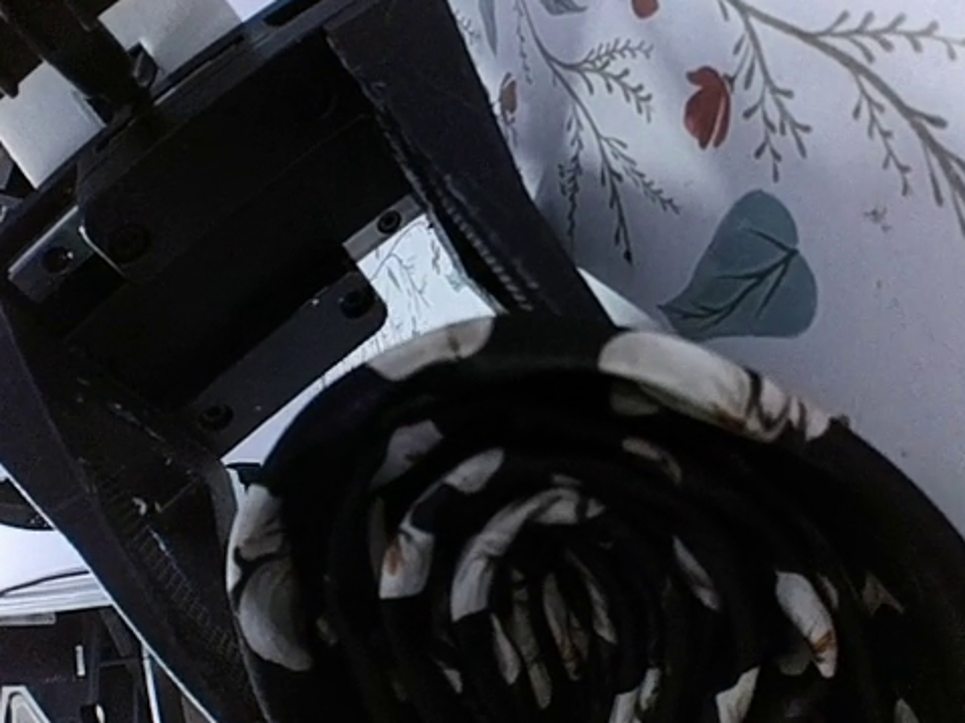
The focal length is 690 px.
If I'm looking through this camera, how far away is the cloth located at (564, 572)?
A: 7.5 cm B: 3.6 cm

A

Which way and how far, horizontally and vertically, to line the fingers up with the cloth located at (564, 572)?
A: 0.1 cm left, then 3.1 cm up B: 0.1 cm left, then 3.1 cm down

A

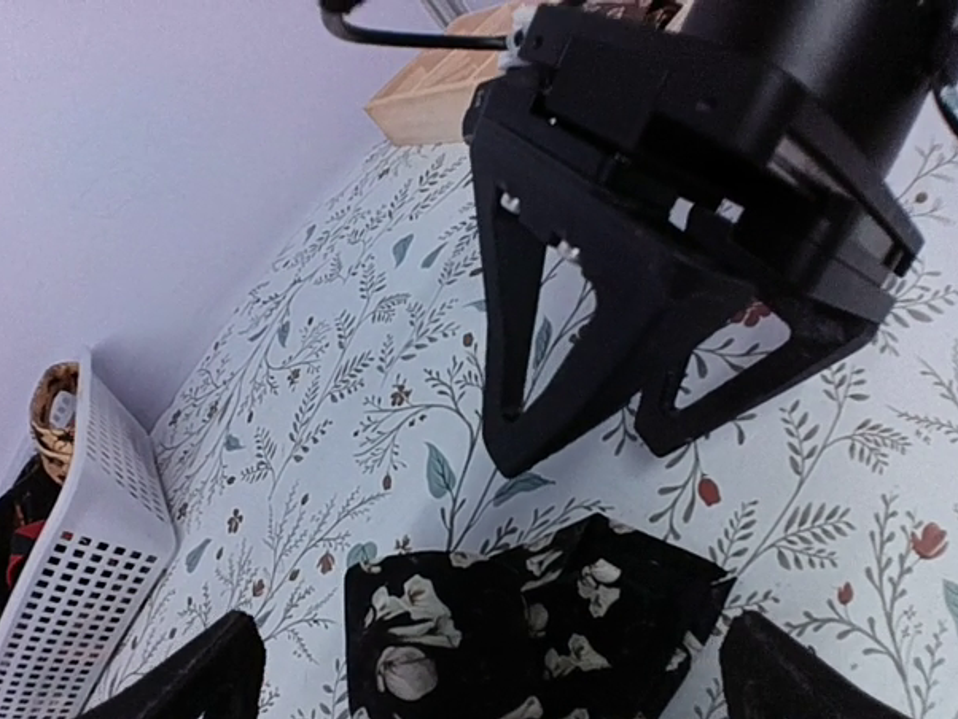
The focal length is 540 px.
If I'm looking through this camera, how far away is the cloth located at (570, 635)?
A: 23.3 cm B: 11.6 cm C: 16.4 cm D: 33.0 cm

C

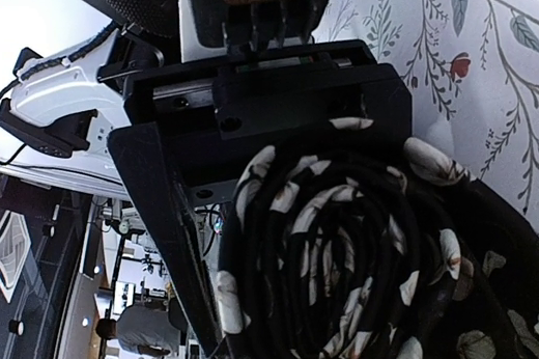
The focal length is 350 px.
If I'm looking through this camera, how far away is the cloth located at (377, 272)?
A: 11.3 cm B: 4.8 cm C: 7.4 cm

C

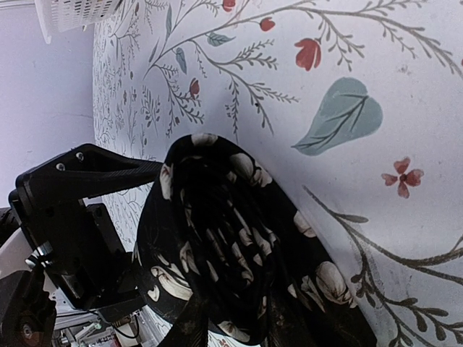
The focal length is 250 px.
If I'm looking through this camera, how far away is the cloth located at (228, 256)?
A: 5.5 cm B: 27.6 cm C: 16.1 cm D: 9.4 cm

D

